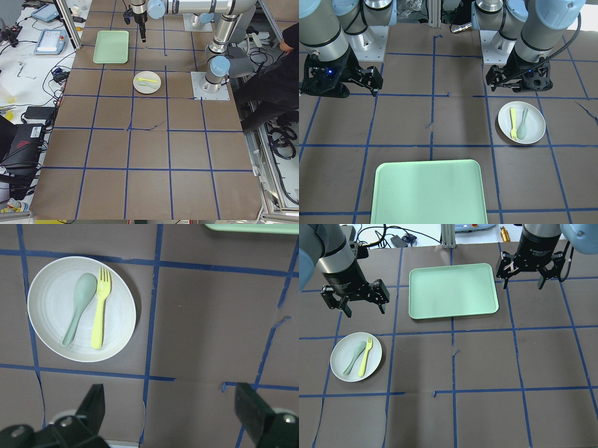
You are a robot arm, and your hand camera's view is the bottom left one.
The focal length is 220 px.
Operator: which way to nudge the arm for the fork at (99, 308), left or right
Robot: left
Operator: State the lateral offset of the spoon at (77, 308) with respect to the gripper tips. (in m)
Robot: left 0.160
Operator: Where is the plate at (51, 336) left-right relative to the gripper fingers, and how far (m)?
Robot: left 0.215
Operator: gripper pushed 0.5 meters where it points... still short of the plate at (51, 336)? Reply YES or NO.
Robot: NO
Operator: how far is the fork at (99, 308) in front of gripper along the direction its pointing
(in m) Number only.
Robot: 0.260
